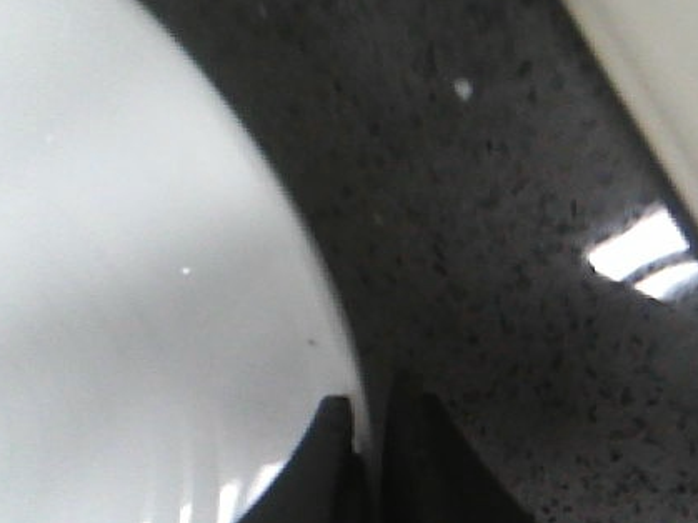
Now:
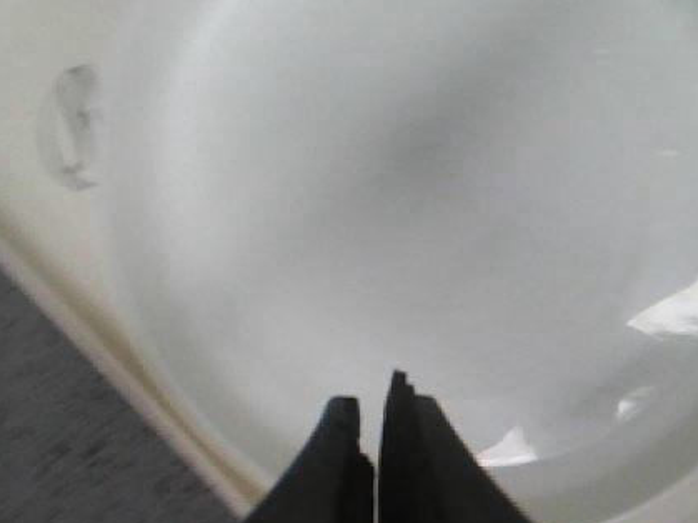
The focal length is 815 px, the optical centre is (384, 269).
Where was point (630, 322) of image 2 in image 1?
out of view
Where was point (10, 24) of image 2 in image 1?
out of view
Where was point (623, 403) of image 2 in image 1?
out of view
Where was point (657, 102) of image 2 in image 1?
out of view
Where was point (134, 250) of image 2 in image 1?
out of view
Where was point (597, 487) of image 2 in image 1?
out of view
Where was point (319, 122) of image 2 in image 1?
out of view
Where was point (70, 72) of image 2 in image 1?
out of view
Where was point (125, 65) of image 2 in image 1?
out of view
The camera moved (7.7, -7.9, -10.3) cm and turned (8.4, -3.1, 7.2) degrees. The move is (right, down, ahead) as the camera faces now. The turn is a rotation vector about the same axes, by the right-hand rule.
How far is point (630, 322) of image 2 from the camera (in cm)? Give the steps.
Match in image 1: out of view, so can't triangulate
Depth: about 22.0 cm
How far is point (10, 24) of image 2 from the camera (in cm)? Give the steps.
Match in image 1: out of view, so can't triangulate
Depth: about 25.2 cm
